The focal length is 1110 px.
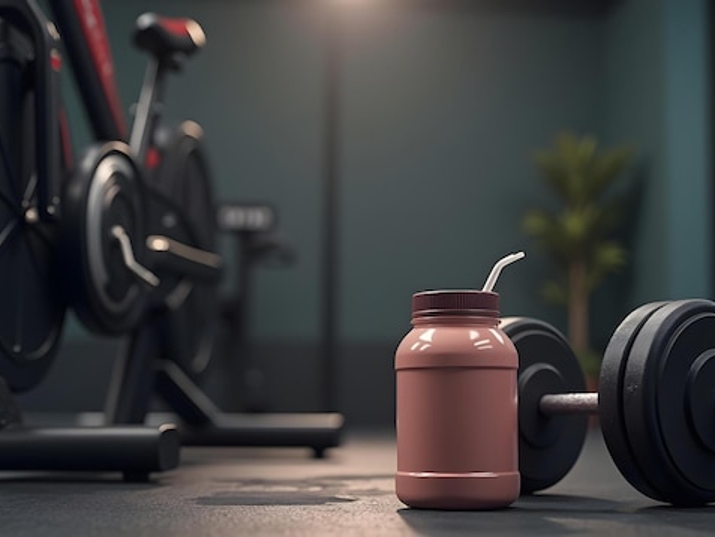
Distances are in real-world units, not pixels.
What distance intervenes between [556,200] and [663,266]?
2.84ft

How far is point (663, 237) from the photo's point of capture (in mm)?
5563

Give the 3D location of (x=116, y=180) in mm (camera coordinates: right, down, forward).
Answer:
(-493, -179, 2270)

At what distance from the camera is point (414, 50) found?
633 centimetres

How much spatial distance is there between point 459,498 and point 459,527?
121 millimetres

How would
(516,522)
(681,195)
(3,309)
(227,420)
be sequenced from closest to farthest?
(516,522)
(3,309)
(227,420)
(681,195)

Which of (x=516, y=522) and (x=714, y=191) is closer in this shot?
(x=516, y=522)

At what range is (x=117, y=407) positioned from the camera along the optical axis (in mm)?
2467

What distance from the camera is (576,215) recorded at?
5702 millimetres

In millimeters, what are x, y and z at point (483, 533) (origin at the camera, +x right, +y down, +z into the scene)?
(131, 276, 1158)

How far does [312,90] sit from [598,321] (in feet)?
6.72

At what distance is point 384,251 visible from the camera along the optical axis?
6.17 meters

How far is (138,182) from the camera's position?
2.42m

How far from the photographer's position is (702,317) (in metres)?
1.37

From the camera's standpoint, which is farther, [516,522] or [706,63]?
[706,63]

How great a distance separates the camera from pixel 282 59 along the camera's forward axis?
6.28 meters

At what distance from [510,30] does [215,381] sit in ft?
8.49

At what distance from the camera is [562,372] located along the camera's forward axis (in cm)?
163

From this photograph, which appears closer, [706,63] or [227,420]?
[227,420]

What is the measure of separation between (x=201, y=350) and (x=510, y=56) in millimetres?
3853

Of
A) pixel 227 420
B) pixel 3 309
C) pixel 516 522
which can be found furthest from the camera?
pixel 227 420

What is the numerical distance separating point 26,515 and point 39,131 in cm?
89

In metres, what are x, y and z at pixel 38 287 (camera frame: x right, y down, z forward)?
(-0.60, 0.04, 2.10)
